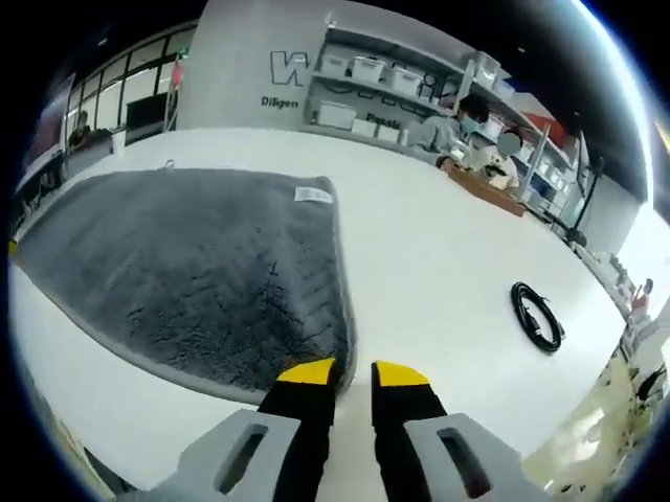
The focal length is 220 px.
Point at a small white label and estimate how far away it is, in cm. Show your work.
Pixel: (304, 192)
Edges: (295, 193), (331, 196)
Size in the image = √((331 − 295)² + (196 − 193)²) = 36 px
Actual size ≈ 5.1 cm
Distance = focal length × actual size ÷ size in the image = 220 × 5.1 ÷ 36 = 31.2 cm
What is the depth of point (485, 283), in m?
0.248
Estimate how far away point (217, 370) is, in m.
0.103
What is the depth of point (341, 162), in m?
0.539
